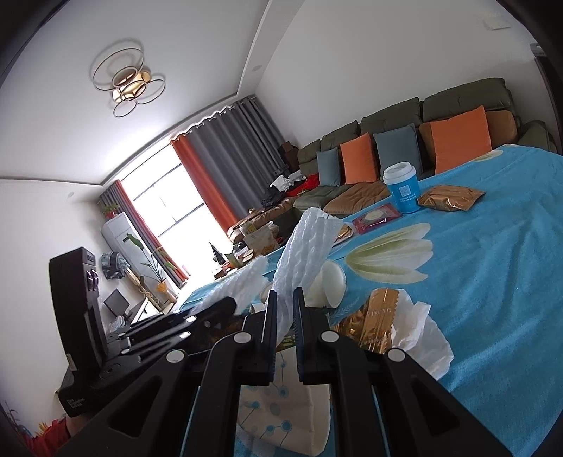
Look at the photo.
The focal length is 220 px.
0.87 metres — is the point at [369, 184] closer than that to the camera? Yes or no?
No.
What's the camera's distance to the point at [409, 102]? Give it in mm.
Maybe 1114 millimetres.
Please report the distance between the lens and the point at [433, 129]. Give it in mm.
916 millimetres, roughly.
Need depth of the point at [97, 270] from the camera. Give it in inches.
Roughly 86.0 inches.
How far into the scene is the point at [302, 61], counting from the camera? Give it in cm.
Estimated at 187.3 centimetres.
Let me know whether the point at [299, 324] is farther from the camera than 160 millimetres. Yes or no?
No.
